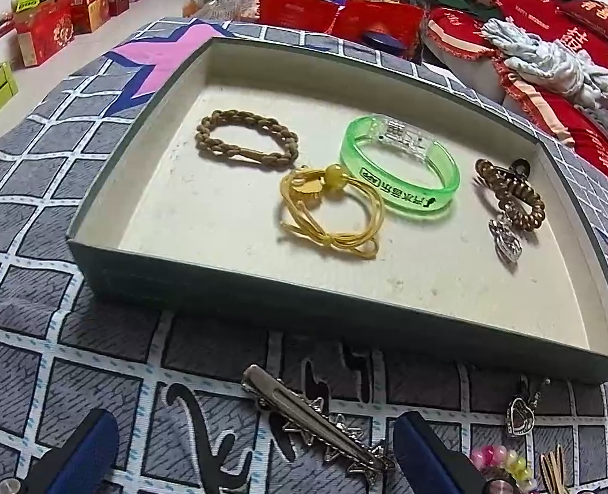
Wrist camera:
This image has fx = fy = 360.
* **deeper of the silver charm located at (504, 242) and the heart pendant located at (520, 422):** silver charm
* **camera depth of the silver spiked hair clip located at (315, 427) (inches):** 4.3
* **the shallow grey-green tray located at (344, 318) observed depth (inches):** 4.7
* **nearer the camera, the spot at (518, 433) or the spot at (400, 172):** spot at (518, 433)
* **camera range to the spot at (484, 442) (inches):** 4.9
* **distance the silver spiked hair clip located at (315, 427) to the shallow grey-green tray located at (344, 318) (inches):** 1.5
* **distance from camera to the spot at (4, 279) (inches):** 4.7
